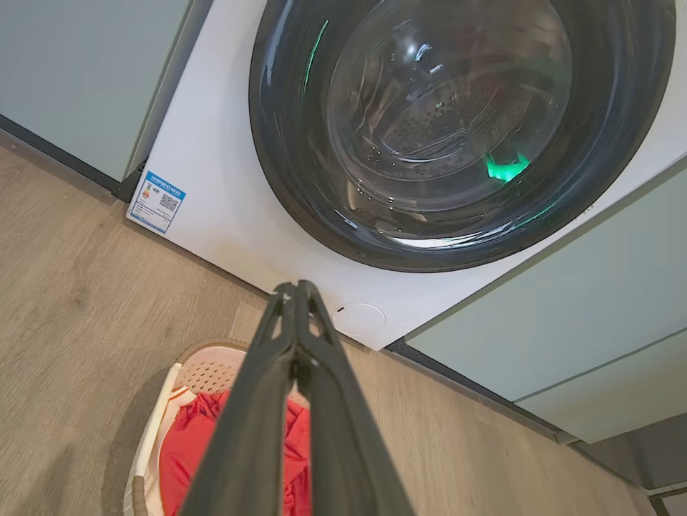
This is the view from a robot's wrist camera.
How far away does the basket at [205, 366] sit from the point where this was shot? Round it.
Around 45 cm.
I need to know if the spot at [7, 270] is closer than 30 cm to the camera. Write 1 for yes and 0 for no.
0
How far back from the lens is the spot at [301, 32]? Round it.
The depth is 38 cm.
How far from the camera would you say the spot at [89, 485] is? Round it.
37 cm.
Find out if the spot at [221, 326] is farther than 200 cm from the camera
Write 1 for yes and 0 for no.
0
